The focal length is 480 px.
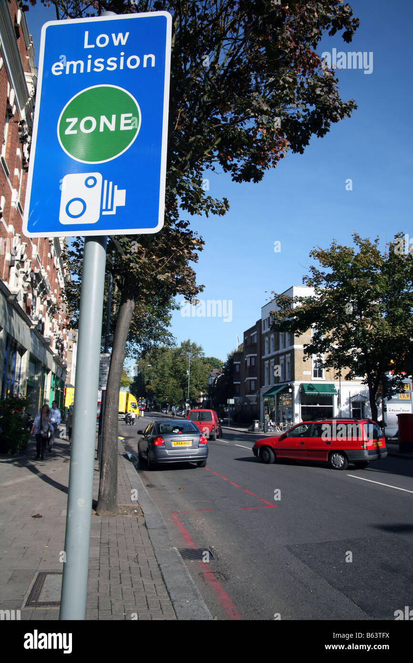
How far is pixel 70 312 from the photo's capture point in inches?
1123

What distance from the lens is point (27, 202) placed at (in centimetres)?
233

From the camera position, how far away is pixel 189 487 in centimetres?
1159

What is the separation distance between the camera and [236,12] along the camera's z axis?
8.41 meters

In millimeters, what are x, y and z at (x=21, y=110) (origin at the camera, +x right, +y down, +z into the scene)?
(-7148, -8532, 18531)

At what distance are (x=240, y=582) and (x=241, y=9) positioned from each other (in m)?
8.66

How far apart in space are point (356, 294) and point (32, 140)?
2445 centimetres

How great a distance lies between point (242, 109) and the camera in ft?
28.6

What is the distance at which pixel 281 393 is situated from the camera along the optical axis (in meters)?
45.8

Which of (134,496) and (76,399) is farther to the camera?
(134,496)

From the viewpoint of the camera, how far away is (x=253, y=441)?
29547 mm

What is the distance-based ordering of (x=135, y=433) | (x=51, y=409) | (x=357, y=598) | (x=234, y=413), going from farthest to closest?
(x=234, y=413)
(x=135, y=433)
(x=51, y=409)
(x=357, y=598)

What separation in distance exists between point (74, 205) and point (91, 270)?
334mm

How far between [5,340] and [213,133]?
1157cm

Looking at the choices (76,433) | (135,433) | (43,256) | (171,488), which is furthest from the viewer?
(135,433)

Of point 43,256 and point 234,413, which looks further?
point 234,413

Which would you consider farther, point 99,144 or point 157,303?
point 157,303

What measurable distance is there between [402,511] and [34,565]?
6509 mm

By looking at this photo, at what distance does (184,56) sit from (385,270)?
19397mm

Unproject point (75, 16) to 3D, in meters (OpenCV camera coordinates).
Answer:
(-2.35, -5.64, 8.59)

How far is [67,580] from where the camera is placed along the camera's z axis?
6.42 feet

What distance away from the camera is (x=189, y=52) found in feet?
28.2

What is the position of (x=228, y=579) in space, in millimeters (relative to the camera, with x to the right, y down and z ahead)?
(239, 2738, 5285)
